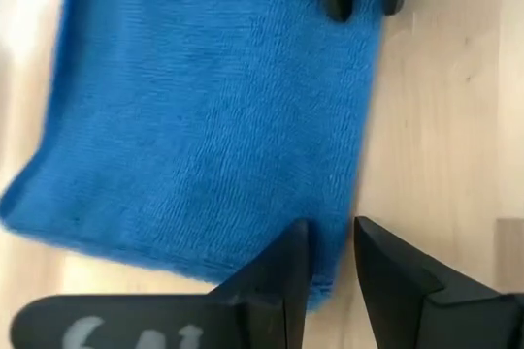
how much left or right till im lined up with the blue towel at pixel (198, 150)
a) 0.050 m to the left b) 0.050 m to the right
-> a
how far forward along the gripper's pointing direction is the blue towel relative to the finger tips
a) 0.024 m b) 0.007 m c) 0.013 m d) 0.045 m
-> a
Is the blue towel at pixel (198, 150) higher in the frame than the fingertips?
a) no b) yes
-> b
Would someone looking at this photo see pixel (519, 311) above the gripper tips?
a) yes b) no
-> b
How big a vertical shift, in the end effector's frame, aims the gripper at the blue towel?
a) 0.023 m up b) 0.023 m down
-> a
